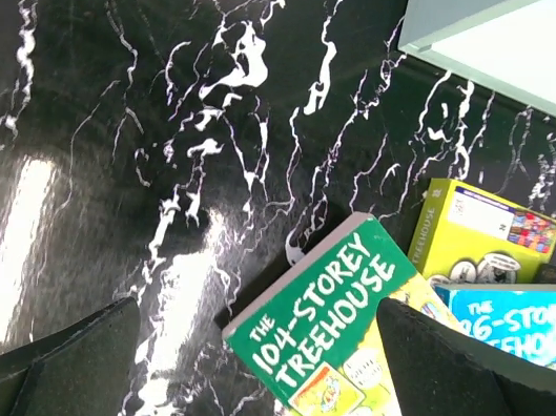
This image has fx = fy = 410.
| axial distance tip to the green book at pixel x=333, y=339 | 0.051 meters |
| fingertip-to-green book at pixel x=333, y=339 lateral offset | 0.047 meters right |
